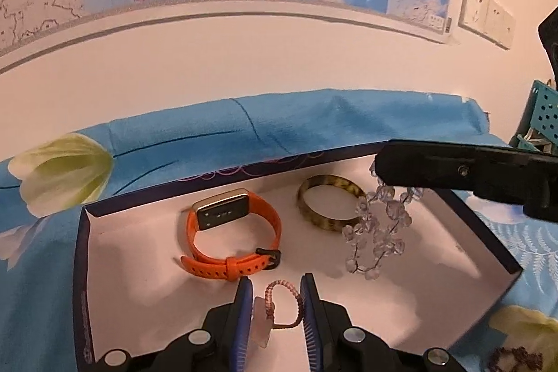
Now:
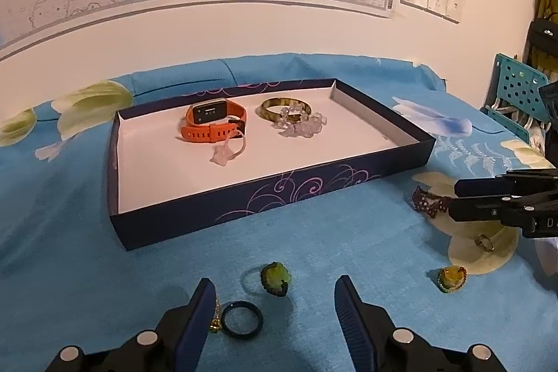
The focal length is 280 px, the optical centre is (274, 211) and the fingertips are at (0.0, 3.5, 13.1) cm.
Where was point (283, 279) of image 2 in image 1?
out of view
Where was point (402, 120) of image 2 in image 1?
[486, 232]
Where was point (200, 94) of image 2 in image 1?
[208, 177]
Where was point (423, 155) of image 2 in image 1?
[507, 288]
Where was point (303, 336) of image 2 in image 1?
out of view
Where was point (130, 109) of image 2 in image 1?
[104, 200]
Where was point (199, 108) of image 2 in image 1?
[206, 210]
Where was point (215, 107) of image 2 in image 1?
[232, 206]
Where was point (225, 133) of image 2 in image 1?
[251, 270]
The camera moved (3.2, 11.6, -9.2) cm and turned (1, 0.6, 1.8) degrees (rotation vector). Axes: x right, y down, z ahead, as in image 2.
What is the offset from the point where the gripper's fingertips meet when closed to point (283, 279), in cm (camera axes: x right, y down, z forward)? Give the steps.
Match in image 1: out of view, so can't triangulate
Estimated depth ≈ 15.5 cm
Right of the camera = (x - centre x) × depth / focal length = (283 - 274) × 15.5 / 280 = 0.5 cm
Down from the camera = (y - centre y) × depth / focal length = (279 - 211) × 15.5 / 280 = 3.8 cm
Offset = (right, down, depth) - fingertips = (0.5, 3.8, 15.5) - (0.0, 3.5, 13.1) = (0.5, 0.3, 2.4) cm
Between the fingers? no
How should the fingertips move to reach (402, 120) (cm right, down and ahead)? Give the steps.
Match in image 1: (486, 232)
Lens distortion: too large to triangulate
Estimated depth ≈ 28.2 cm
Right of the camera ≈ 14.5 cm
Down from the camera ≈ -10.3 cm
Offset = (right, down, depth) - fingertips = (14.5, -10.3, 28.2) - (0.0, 3.5, 13.1) = (14.5, -13.8, 15.1) cm
Between the fingers? no
